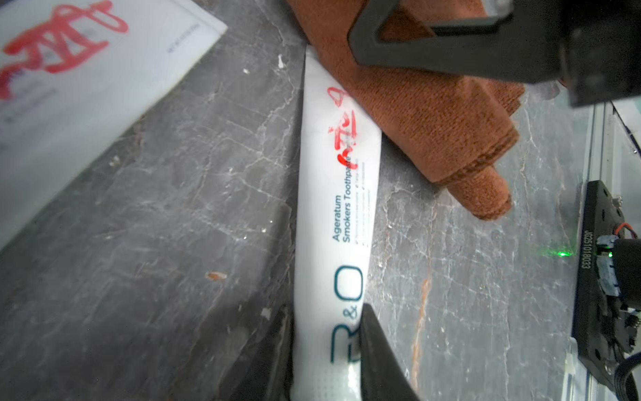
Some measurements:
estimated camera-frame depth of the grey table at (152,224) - 0.085 metres
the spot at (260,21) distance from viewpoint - 0.116 metres
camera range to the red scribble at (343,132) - 0.114 metres
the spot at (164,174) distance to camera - 0.089 metres
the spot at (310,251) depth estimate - 0.096 metres
